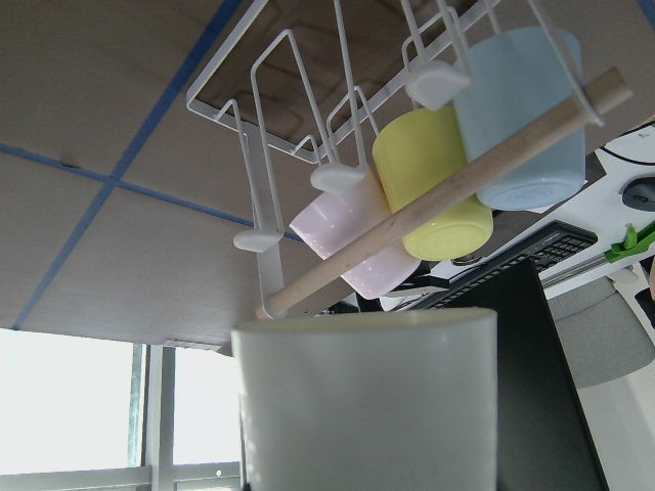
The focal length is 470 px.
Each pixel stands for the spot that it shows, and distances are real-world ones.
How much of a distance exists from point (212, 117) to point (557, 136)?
0.874 ft

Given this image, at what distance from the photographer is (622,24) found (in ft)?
1.215

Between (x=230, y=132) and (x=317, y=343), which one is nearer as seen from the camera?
(x=317, y=343)

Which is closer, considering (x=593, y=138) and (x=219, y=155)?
(x=219, y=155)

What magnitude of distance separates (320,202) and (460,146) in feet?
0.318

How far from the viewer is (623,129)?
488mm

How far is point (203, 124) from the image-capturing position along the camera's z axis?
0.399 m

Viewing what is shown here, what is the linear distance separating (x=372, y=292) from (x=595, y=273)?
95.0cm

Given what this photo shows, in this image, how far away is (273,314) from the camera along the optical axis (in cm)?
32.0

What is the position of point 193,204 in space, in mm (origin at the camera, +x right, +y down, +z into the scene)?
(-140, -42, 493)

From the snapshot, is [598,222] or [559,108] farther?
[598,222]

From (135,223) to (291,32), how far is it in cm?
28.9

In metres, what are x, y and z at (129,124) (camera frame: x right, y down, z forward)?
(-0.164, -0.098, 0.388)

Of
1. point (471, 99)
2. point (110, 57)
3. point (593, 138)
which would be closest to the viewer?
point (471, 99)

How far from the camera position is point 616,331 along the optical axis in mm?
1655

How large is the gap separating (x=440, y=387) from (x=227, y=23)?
303mm

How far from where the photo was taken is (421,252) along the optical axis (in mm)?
309

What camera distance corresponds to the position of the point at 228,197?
0.492 meters

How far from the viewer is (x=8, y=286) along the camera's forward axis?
23.01 inches

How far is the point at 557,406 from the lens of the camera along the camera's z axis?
1.839 feet

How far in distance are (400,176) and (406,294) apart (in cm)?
64.3

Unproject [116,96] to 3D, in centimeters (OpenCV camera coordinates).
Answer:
(-16.3, -11.3, 36.3)

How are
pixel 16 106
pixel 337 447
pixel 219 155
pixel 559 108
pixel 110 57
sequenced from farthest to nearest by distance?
pixel 219 155 > pixel 16 106 > pixel 110 57 > pixel 559 108 > pixel 337 447
